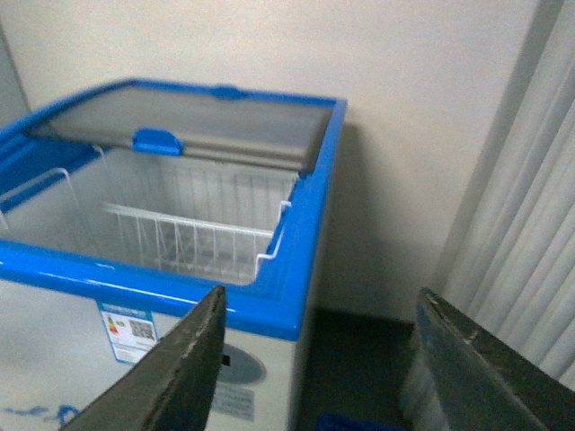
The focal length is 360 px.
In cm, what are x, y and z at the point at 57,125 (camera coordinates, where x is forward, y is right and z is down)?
(63.8, -41.4, -17.0)

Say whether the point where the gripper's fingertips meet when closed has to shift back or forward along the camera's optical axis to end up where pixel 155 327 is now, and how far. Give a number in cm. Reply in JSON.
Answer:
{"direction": "forward", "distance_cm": 29.2}

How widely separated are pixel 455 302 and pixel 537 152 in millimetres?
386

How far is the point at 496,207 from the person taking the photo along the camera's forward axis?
2.130 ft

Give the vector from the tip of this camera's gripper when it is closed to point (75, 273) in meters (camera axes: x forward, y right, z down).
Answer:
(0.285, -0.238, 0.036)

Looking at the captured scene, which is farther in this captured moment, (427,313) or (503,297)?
(503,297)

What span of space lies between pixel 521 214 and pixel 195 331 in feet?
2.13

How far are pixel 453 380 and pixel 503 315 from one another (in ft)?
2.14

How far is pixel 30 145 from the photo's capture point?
0.61 metres

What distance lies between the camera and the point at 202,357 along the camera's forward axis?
0.272 feet

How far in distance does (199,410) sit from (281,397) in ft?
1.19

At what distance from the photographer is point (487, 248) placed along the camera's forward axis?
671 mm

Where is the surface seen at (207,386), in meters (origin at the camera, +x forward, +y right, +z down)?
(0.090, -0.020, 0.042)

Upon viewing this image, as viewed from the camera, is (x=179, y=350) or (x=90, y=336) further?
(x=90, y=336)

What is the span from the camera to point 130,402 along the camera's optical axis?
61 mm

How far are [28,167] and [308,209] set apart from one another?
49.2cm

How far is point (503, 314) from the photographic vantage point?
62.3 cm

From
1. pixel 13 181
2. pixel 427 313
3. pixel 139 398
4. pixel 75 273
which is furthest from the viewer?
pixel 13 181

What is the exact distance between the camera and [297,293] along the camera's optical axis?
36.8cm

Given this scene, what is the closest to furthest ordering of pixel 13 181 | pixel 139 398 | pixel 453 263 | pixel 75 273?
pixel 139 398 → pixel 75 273 → pixel 13 181 → pixel 453 263

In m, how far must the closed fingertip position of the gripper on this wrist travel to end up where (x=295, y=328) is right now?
0.25

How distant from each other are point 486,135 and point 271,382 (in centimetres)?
72.5

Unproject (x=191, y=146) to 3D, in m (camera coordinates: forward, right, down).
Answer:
(0.584, -0.157, -0.119)

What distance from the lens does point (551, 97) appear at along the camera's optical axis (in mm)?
526

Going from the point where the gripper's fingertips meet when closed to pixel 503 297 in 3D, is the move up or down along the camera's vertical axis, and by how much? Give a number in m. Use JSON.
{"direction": "down", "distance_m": 0.112}

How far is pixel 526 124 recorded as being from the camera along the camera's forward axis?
581 millimetres
